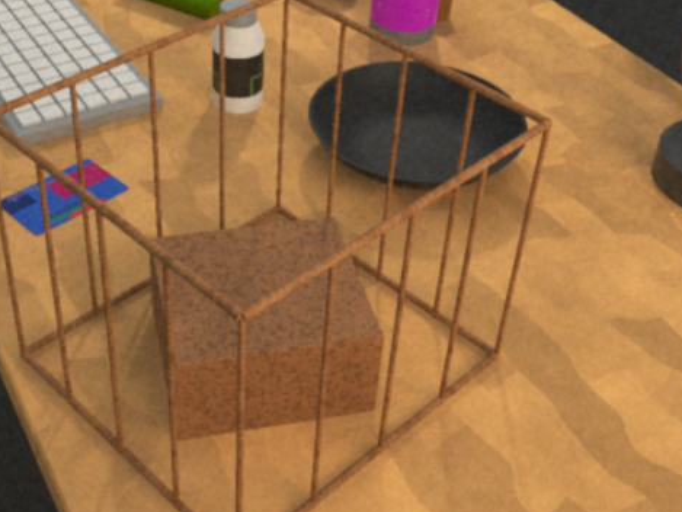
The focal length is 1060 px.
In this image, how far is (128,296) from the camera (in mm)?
711

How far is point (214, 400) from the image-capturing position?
2.005ft

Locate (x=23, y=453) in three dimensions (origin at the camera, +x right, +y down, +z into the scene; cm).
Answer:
(-43.3, 26.9, 143.7)

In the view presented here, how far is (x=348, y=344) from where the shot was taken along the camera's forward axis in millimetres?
610

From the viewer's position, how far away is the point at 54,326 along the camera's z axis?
0.69m

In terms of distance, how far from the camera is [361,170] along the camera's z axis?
791 millimetres

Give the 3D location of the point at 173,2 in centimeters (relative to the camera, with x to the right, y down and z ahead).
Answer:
(-16.2, -24.7, 101.1)

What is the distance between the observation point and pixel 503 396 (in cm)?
67.3

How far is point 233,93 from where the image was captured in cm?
88.3

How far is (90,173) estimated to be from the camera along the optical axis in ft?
2.68

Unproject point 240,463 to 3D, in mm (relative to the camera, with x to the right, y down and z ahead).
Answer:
(-48, 99, 509)

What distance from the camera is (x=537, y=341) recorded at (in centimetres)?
71.3
